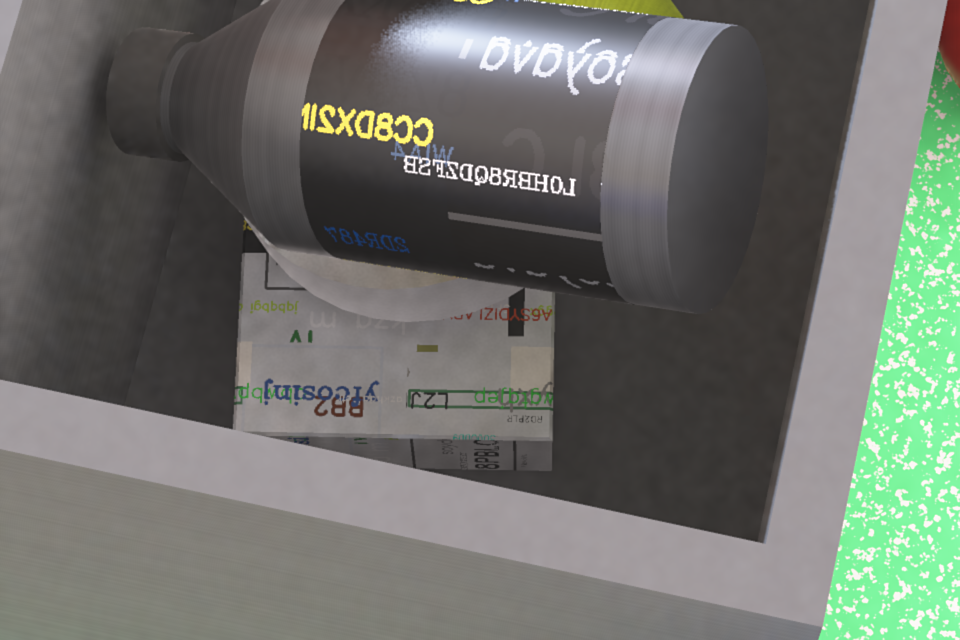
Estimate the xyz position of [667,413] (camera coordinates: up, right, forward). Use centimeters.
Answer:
(-2.5, 5.0, 87.3)

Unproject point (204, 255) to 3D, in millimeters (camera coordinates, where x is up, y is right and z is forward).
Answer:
(18, -75, 890)

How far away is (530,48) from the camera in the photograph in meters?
0.701

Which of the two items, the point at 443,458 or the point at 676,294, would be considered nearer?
the point at 676,294

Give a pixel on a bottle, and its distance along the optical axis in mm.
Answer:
[470,138], 698 mm

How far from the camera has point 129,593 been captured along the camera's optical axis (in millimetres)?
736

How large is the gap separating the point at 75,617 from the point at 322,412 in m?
0.102

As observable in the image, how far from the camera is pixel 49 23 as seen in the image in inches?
27.74

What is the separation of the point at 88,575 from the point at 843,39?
0.960 feet

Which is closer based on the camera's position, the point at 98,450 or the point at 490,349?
the point at 98,450

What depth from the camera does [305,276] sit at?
0.837 m

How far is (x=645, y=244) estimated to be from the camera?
0.689 meters

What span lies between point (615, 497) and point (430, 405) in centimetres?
5.8

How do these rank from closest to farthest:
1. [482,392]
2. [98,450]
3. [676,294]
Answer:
[98,450], [676,294], [482,392]

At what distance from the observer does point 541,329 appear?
0.852 m

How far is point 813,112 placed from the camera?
0.901 metres

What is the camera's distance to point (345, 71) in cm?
71.2

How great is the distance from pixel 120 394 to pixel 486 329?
100mm
